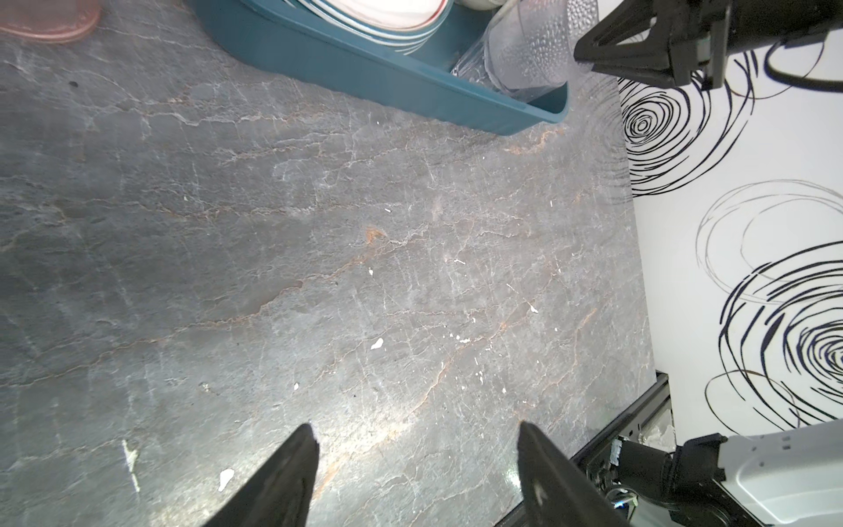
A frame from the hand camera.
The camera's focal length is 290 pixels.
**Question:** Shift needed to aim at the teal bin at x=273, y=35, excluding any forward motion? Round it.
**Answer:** 7 centimetres left and 12 centimetres up

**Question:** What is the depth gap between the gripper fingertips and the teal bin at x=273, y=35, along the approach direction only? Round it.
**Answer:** 13 centimetres

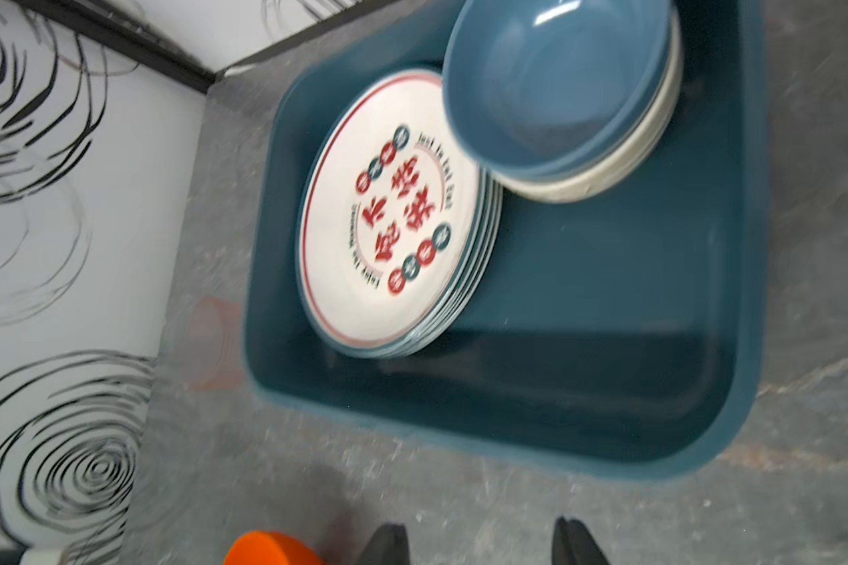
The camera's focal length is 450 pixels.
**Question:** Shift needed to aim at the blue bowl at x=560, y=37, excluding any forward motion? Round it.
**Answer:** 5 centimetres right and 9 centimetres up

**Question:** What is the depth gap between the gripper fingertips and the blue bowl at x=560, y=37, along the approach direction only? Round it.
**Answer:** 21 centimetres

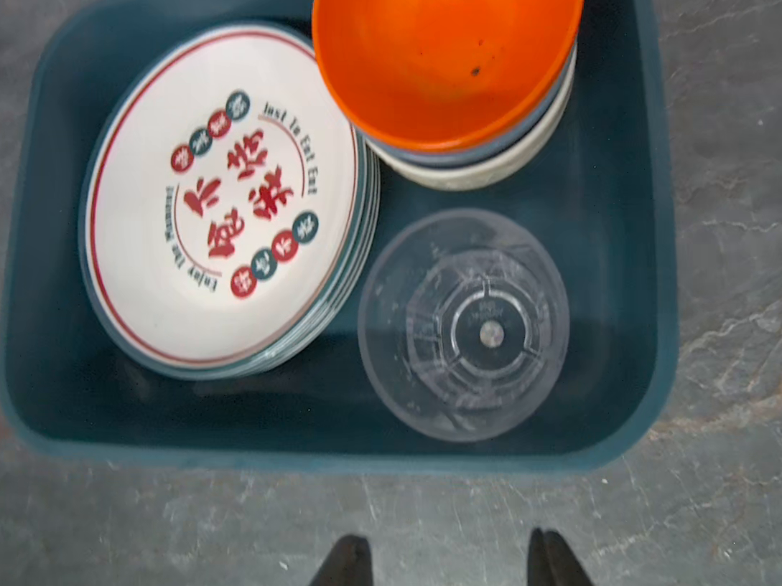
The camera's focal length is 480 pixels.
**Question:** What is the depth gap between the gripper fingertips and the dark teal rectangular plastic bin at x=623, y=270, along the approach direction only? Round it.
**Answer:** 16 centimetres

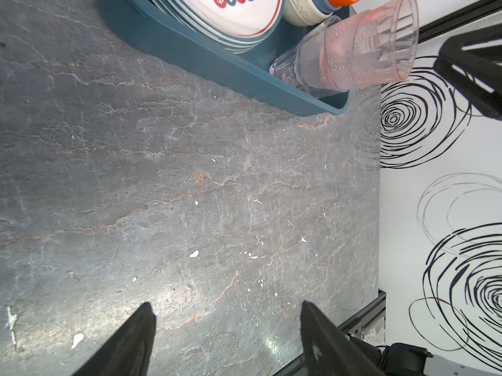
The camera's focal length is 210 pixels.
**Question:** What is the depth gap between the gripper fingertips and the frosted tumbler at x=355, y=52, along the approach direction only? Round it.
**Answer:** 20 centimetres

